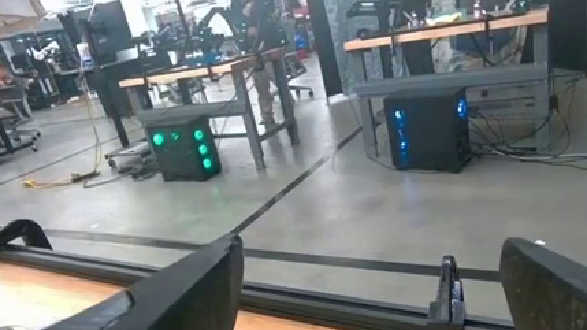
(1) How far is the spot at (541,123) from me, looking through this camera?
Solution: 287.8 centimeters
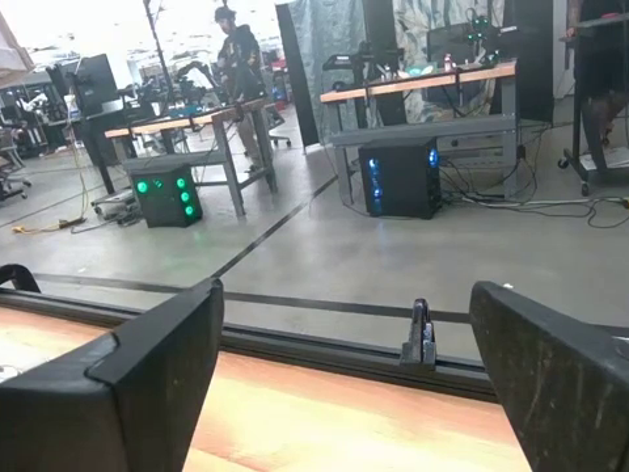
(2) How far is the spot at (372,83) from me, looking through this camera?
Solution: 254.8 centimeters
